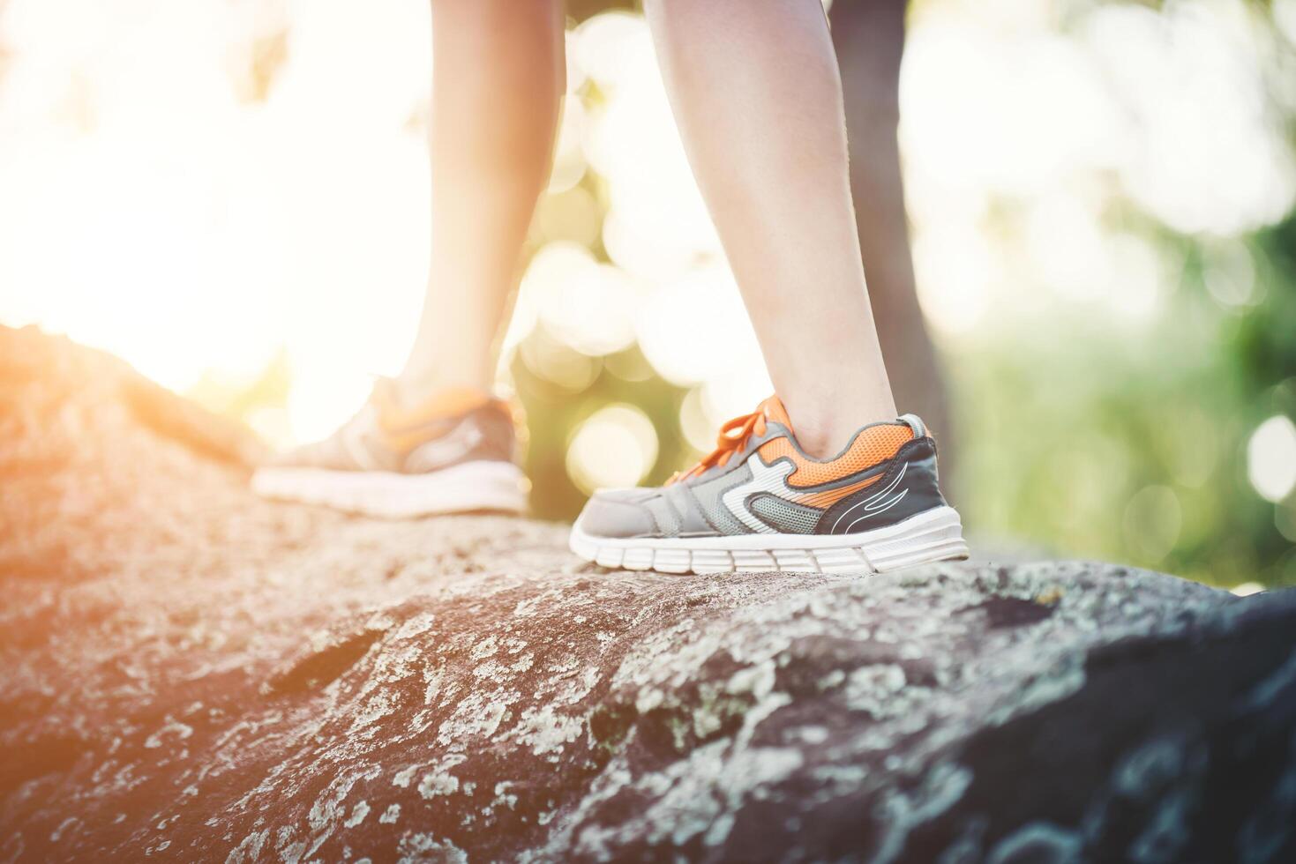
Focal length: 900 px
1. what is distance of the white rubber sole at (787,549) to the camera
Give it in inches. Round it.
The camera is 25 in from the white rubber sole at (787,549).
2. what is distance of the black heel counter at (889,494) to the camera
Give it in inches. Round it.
The camera is 24 in from the black heel counter at (889,494).
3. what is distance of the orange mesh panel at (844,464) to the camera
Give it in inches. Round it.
The camera is 24 in from the orange mesh panel at (844,464).
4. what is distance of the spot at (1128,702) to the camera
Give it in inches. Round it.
The camera is 14 in from the spot at (1128,702).
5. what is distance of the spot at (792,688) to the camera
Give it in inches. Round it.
The camera is 16 in from the spot at (792,688).
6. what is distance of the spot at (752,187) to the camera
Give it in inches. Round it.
The camera is 23 in from the spot at (752,187).
